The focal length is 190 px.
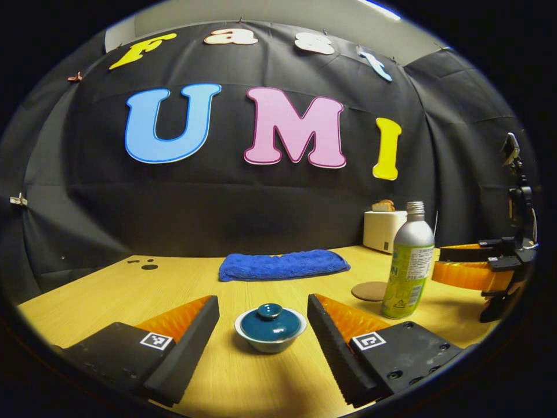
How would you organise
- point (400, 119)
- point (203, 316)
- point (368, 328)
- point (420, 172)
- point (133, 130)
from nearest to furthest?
point (368, 328)
point (203, 316)
point (133, 130)
point (400, 119)
point (420, 172)

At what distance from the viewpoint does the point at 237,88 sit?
53.4cm

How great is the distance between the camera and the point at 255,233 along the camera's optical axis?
0.61 m

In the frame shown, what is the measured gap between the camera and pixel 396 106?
68.0cm

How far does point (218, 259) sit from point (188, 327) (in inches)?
20.75

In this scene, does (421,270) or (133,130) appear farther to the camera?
(133,130)

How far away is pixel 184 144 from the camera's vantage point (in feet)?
1.67

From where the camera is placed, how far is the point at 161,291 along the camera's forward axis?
11.77 inches

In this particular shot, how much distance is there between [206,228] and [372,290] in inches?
20.35

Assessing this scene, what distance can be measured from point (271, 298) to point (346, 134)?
2.197 feet

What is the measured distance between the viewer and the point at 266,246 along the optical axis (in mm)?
626

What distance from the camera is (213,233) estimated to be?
1.915 ft

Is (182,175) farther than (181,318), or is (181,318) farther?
(182,175)

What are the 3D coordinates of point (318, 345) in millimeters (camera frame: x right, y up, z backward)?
(53, -190, -169)

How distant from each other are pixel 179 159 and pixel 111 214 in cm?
35.7

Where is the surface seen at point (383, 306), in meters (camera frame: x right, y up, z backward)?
(0.170, -0.173, -0.224)

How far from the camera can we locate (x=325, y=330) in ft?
0.30

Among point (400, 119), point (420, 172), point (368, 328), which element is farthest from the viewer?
point (420, 172)

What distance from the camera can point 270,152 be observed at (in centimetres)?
57.6

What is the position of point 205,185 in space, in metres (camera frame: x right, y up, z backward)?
(-0.227, 0.085, -0.554)

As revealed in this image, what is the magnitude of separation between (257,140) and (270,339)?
580 mm

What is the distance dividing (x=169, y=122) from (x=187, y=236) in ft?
1.46

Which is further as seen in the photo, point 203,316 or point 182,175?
point 182,175
